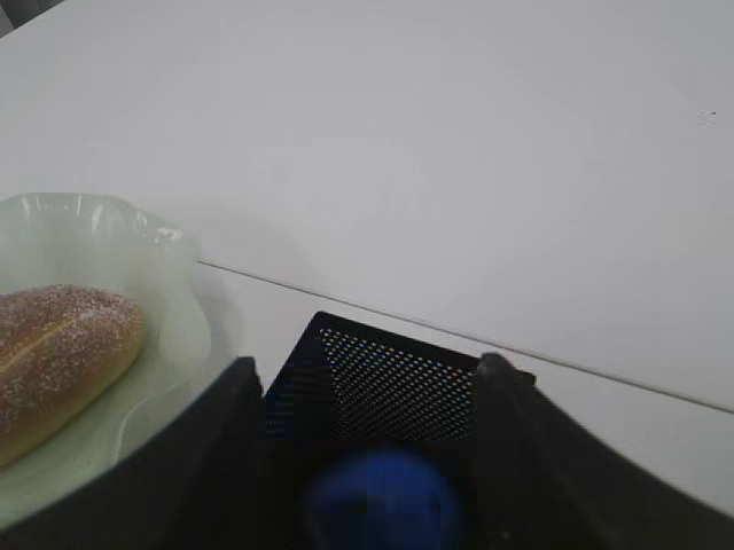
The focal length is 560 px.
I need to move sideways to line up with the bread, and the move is 131 mm left.
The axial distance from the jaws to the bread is 124 mm.
